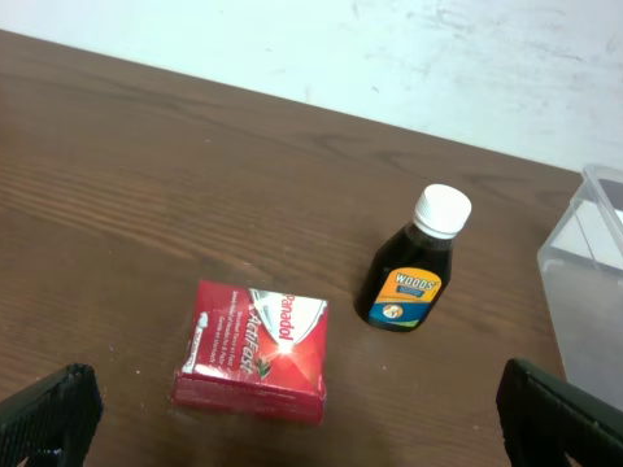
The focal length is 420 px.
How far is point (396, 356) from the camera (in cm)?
29.7
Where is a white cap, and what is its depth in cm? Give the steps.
Location: (443, 208)
Endpoints: (429, 235), (453, 188)
Span in pixels = √((453 − 429)² + (235 − 188)²) = 53 px
Real span ≈ 3.2 cm
Distance from the camera = focal length × real span ÷ span in pixels = 420 × 3.2 ÷ 53 = 25.4 cm
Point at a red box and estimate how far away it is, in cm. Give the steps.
Location: (252, 369)
Endpoints: (191, 342), (323, 362)
Span in pixels = √((323 − 191)² + (362 − 342)²) = 134 px
Real span ≈ 7.6 cm
Distance from the camera = focal length × real span ÷ span in pixels = 420 × 7.6 ÷ 134 = 23.8 cm
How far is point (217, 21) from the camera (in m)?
0.551
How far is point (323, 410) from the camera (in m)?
0.255
